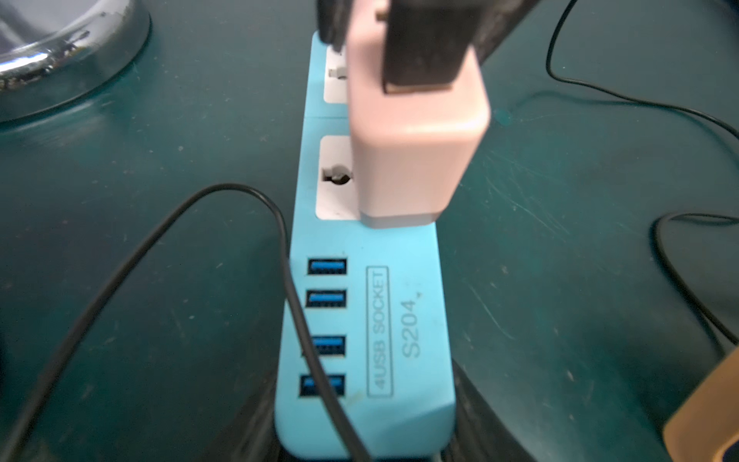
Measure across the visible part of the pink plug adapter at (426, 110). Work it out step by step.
True size: about 2.8 cm
Endpoints: (349, 115), (488, 106)
Size in the image = sqrt((488 - 349)^2 + (115 - 106)^2) = 139 px
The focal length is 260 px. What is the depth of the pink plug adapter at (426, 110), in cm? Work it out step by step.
Distance = focal length * true size / size in the image = 260 * 2.8 / 139 = 5.2 cm
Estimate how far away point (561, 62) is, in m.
0.183
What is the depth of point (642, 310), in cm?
11.3
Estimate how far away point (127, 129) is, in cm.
13.0
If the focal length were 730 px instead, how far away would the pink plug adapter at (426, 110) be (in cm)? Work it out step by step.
Distance = focal length * true size / size in the image = 730 * 2.8 / 139 = 14.7 cm
